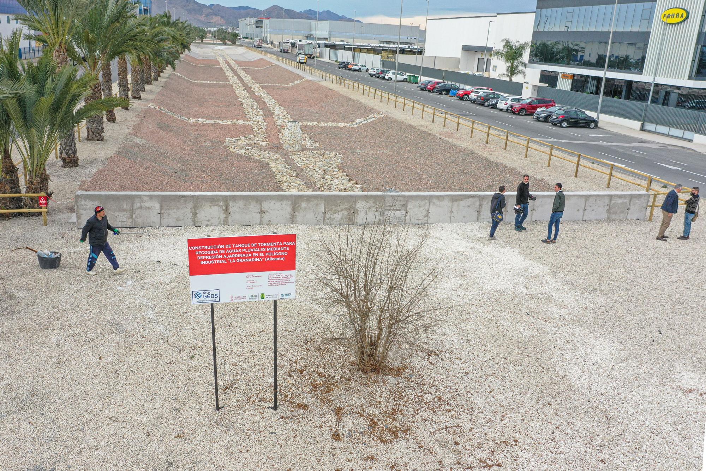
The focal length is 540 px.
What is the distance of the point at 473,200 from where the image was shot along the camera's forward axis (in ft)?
50.9

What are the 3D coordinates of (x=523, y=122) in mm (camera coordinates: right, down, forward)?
(12386, -8189, 39094)

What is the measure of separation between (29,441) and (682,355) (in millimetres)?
9637

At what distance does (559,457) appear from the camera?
658 cm

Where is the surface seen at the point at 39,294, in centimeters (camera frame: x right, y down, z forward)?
(-575, 108, 985)

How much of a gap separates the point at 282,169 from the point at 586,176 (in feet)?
42.8

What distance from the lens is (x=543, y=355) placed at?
8750 mm

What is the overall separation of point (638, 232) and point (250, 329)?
39.3ft

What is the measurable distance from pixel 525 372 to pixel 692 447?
228cm

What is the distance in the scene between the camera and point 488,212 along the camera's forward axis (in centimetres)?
1576

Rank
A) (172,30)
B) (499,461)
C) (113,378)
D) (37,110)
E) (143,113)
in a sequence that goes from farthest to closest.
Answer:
(172,30)
(143,113)
(37,110)
(113,378)
(499,461)

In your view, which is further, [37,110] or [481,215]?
[481,215]

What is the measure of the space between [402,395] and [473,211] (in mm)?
8948

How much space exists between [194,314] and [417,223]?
7508 mm

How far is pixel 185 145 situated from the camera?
27969mm

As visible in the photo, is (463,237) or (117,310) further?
(463,237)

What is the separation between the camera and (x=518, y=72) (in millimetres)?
62219

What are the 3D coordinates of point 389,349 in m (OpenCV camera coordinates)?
(0.56, 1.75, 8.28)

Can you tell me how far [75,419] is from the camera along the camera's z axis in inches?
267

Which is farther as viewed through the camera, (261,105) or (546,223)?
(261,105)

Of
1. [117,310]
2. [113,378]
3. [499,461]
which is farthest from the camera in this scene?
[117,310]

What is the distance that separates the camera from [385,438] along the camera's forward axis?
6.77 metres

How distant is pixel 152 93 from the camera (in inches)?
1526
